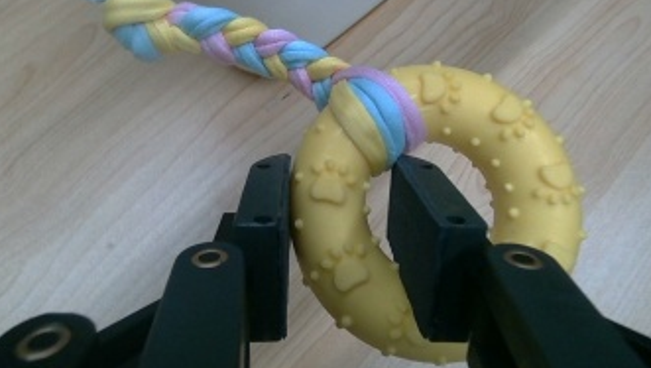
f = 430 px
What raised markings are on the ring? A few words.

Paw prints and small bumps

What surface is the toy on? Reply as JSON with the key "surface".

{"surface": "light wood-grain surface"}

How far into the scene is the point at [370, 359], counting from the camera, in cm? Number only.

19.3

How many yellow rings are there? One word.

One

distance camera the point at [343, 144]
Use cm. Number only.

9.3

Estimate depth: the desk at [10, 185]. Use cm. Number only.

20.5

